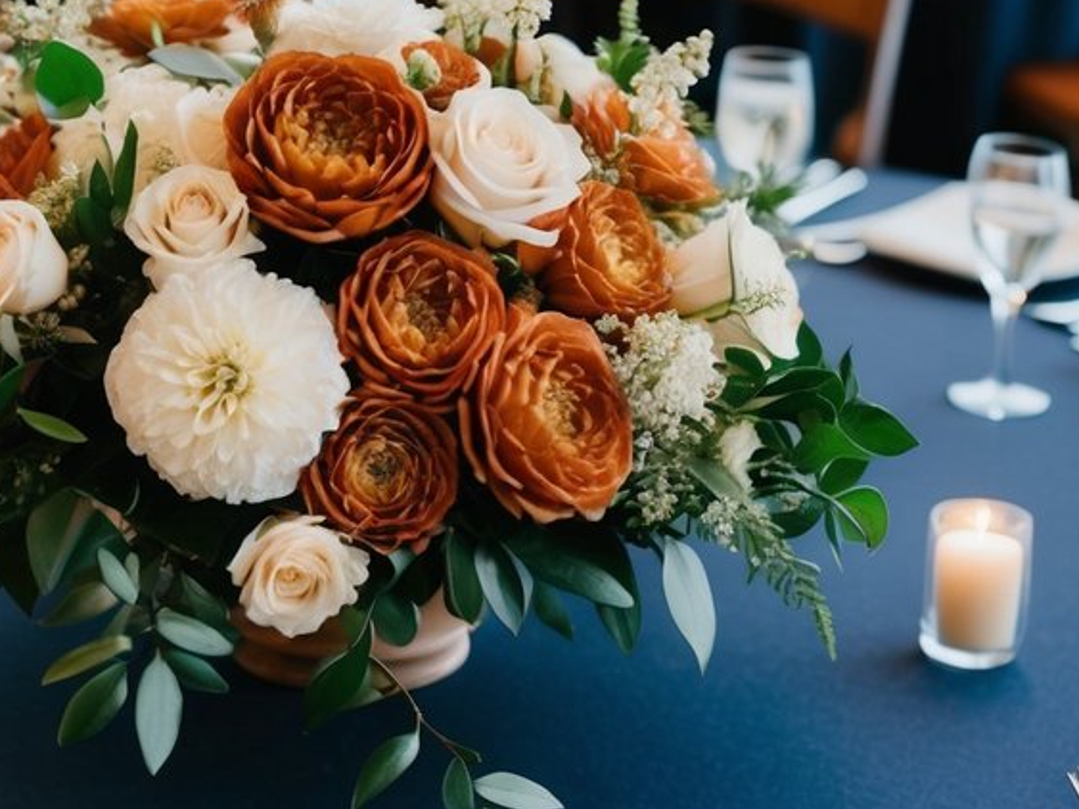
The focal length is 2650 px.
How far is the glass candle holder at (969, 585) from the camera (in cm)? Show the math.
Endpoints: (983, 498), (968, 670)
Actual size ≈ 9.8 cm
Size in the image = √((983 − 968)² + (670 − 498)²) = 173 px
Depth = focal length × actual size ÷ size in the image = 2650 × 9.8 ÷ 173 = 150.1 cm
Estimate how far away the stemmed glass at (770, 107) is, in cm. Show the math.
Endpoints: (764, 46), (765, 184)
Actual size ≈ 11.4 cm
Size in the image = √((765 − 764)² + (184 − 46)²) = 138 px
Depth = focal length × actual size ÷ size in the image = 2650 × 11.4 ÷ 138 = 218.9 cm
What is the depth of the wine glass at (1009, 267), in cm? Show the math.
Endpoints: (1023, 135), (996, 421)
Actual size ≈ 20.0 cm
Size in the image = √((1023 − 996)² + (421 − 135)²) = 287 px
Depth = focal length × actual size ÷ size in the image = 2650 × 20.0 ÷ 287 = 184.7 cm
